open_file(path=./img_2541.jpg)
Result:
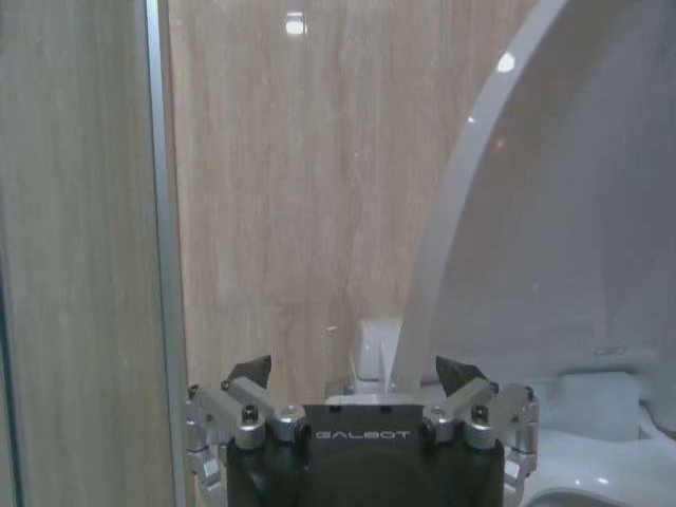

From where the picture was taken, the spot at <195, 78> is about 0.75 m away.
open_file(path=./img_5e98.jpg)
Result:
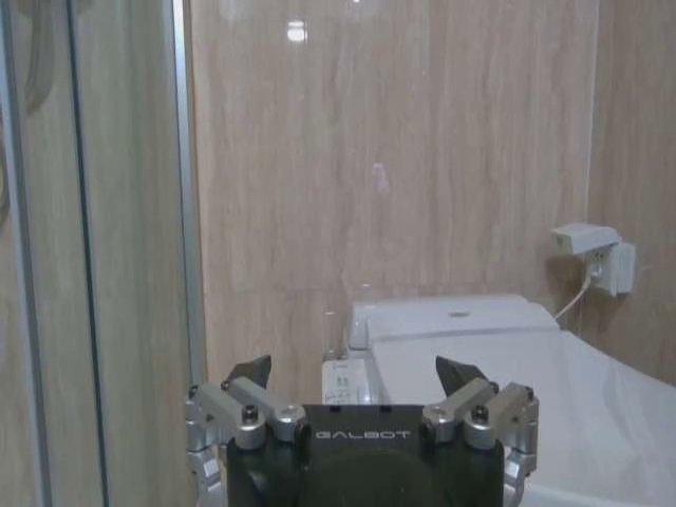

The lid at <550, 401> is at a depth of 0.50 m.
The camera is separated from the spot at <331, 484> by 0.12 m.
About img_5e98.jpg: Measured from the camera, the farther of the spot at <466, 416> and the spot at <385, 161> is the spot at <385, 161>.
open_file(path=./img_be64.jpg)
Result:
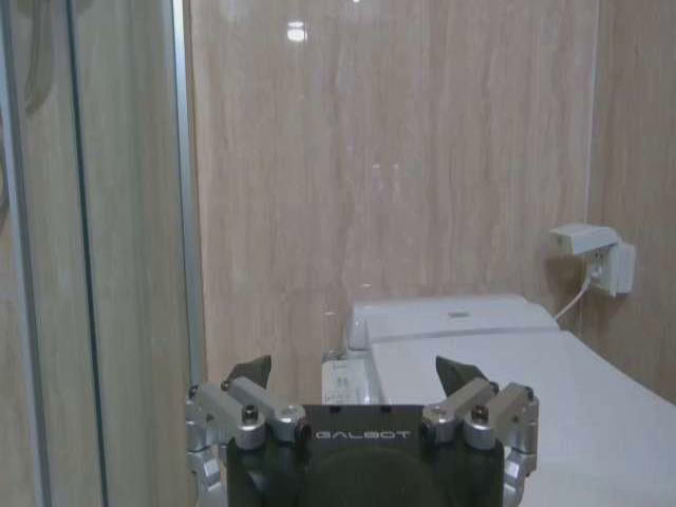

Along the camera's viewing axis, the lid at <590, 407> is 0.48 m out.
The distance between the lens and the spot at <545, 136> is 0.94 m.
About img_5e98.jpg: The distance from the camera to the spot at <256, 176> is 0.90 m.
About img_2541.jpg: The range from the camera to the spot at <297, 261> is 0.78 m.
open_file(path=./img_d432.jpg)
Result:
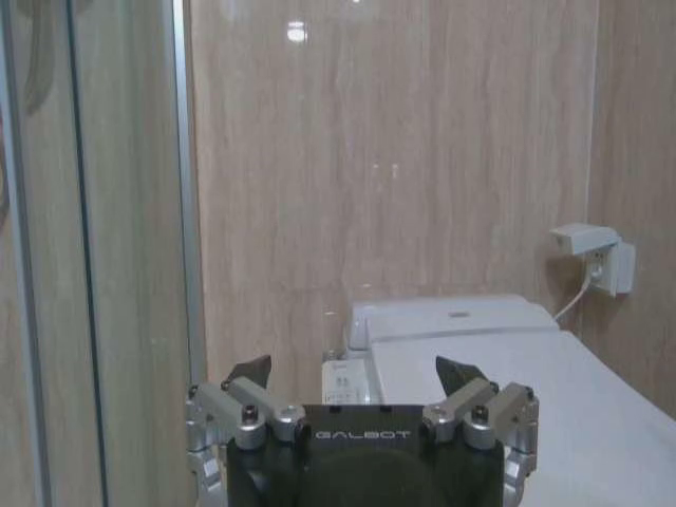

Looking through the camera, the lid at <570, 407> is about 0.53 m away.
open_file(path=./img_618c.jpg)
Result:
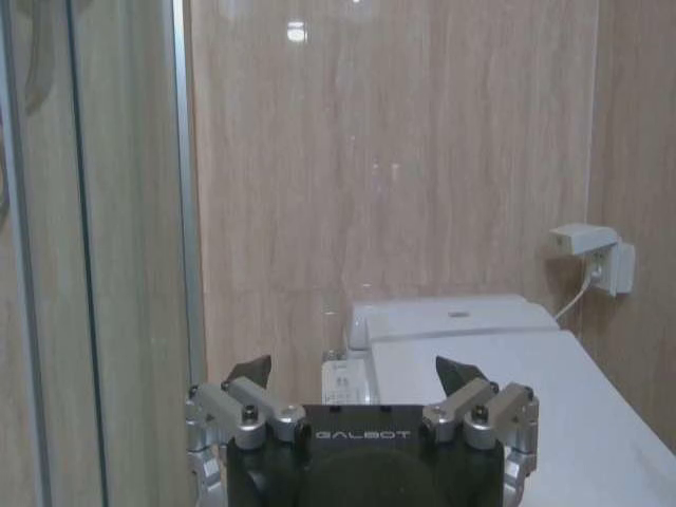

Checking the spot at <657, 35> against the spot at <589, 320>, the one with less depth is the spot at <657, 35>.
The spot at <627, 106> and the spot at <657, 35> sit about 0.12 m from each other.
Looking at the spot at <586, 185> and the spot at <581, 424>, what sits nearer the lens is the spot at <581, 424>.
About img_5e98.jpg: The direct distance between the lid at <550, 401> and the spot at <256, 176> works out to 0.74 m.
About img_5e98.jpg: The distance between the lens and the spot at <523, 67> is 0.92 m.
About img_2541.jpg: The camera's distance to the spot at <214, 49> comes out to 0.75 m.
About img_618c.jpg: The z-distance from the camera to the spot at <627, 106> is 0.84 m.
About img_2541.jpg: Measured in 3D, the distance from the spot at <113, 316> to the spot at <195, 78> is 0.41 m.
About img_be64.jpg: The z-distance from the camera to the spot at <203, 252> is 0.90 m.
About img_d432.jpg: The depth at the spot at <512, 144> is 0.94 m.
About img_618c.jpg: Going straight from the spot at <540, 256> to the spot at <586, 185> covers 0.20 m.
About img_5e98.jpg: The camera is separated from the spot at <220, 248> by 0.91 m.
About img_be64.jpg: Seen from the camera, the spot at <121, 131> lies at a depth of 0.81 m.
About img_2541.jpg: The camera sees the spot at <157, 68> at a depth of 0.69 m.
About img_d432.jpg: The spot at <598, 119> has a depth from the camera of 0.93 m.
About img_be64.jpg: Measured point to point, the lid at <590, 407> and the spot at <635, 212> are 0.55 m apart.
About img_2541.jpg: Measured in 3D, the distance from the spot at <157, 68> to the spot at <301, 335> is 0.52 m.
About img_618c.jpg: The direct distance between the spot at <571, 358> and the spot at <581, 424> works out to 0.12 m.
